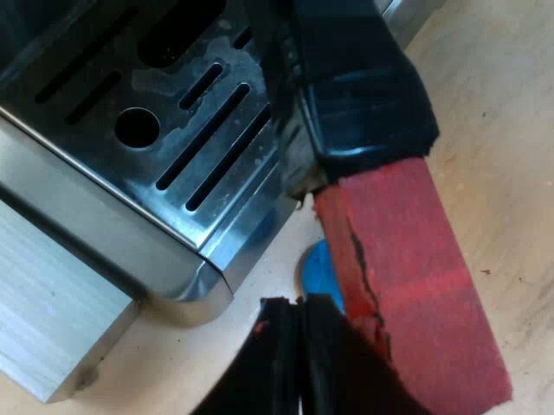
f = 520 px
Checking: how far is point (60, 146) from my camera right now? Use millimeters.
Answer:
222 millimeters
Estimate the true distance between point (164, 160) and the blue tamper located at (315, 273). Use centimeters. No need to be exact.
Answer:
10 centimeters
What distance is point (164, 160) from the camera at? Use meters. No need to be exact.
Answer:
0.23 meters
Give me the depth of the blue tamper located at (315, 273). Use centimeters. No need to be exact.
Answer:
27 centimeters
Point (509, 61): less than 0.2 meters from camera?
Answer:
no
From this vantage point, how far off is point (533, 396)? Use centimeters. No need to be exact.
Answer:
30 centimeters
